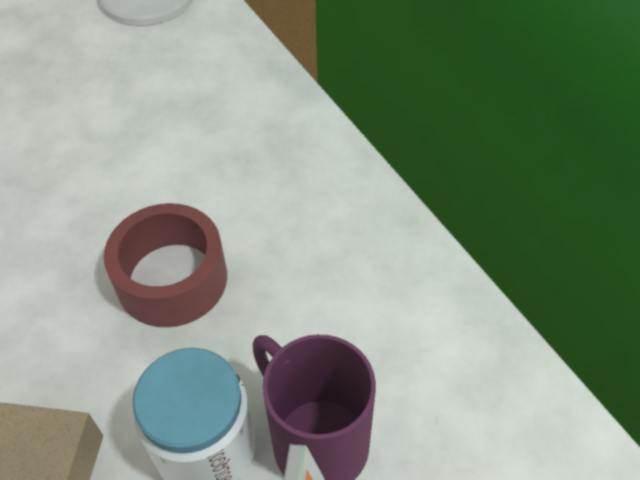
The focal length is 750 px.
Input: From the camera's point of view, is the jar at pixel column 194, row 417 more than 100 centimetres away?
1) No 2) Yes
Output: 1)
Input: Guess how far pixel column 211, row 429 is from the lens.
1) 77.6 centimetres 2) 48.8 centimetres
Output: 2)
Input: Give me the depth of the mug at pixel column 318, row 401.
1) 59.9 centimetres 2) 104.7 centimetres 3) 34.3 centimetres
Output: 1)
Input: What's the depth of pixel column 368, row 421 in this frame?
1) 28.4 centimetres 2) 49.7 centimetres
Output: 2)
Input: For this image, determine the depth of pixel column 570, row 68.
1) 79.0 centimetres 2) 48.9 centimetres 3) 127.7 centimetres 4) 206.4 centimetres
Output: 1)
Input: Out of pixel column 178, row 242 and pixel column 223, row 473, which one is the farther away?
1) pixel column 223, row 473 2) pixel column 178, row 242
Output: 2)
